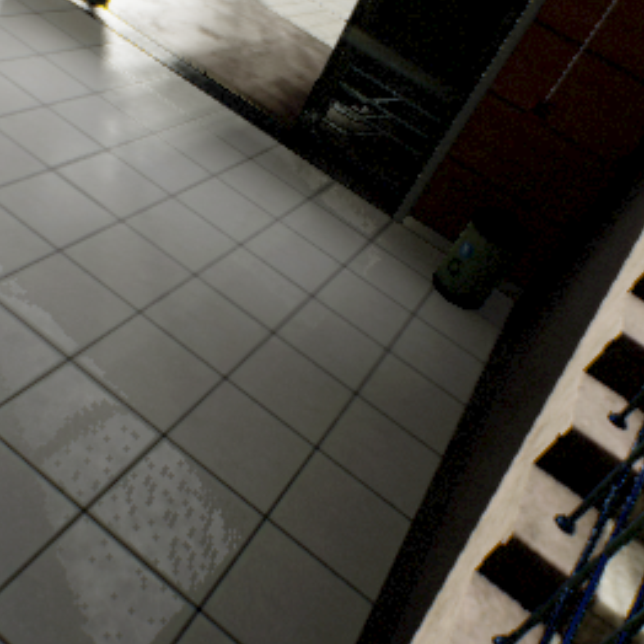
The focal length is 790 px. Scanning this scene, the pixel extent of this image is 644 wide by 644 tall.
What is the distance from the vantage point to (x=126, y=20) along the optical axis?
6166 mm

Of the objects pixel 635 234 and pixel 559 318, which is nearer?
pixel 635 234

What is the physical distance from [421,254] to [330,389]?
1.87 metres

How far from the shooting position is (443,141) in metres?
5.25

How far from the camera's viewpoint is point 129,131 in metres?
4.79

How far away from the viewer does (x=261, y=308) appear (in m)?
4.06

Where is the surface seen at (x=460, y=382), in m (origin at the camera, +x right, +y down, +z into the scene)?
(0.73, 0.30, 4.44)

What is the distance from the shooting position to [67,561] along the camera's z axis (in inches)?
99.8

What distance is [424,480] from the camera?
3.68 metres

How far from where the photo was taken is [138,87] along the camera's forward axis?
5328 millimetres

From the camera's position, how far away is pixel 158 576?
2.66 m

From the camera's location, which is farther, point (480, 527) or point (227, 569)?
point (227, 569)

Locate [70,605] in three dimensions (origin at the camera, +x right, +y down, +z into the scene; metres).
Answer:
(-0.78, 0.85, 2.44)

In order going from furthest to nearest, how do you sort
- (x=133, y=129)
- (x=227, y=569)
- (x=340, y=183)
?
(x=340, y=183) → (x=133, y=129) → (x=227, y=569)

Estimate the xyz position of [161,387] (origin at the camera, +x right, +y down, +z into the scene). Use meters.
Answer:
(-0.69, 0.26, 3.30)

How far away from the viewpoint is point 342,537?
3193mm

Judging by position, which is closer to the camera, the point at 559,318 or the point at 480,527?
the point at 480,527

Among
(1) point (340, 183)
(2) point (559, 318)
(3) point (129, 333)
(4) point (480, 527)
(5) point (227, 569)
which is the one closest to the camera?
(4) point (480, 527)

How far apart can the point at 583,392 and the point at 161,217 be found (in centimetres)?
263

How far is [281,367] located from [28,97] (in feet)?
7.73

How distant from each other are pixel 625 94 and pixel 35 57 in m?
3.73

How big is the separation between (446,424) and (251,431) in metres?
1.16

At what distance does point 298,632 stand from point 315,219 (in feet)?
9.38
